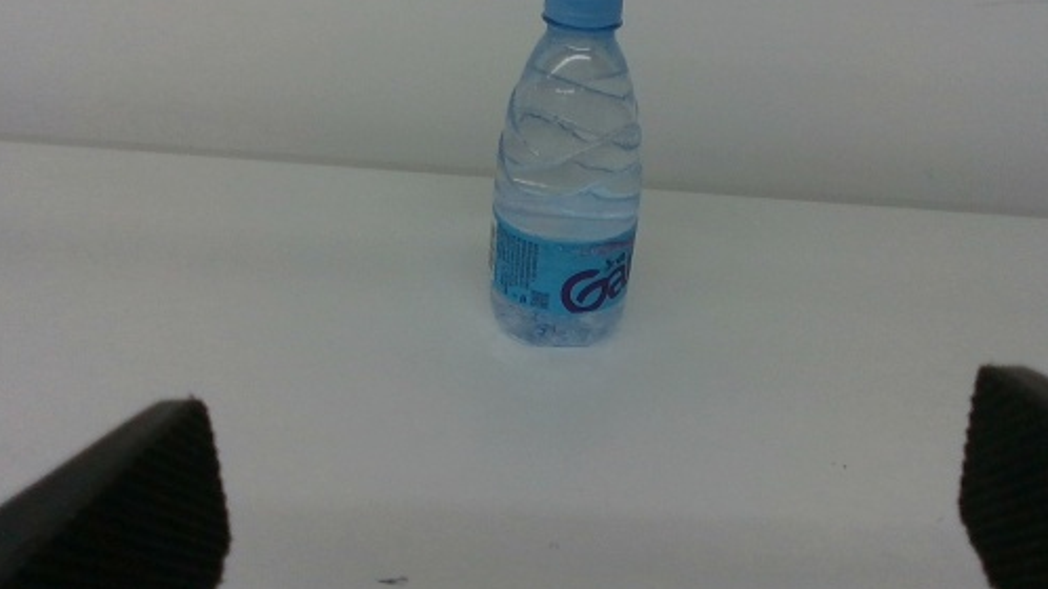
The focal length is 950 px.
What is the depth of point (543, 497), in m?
0.36
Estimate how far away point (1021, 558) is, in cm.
10.4
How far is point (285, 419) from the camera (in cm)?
38.7
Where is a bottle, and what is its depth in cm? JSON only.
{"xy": [567, 171], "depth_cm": 38.7}
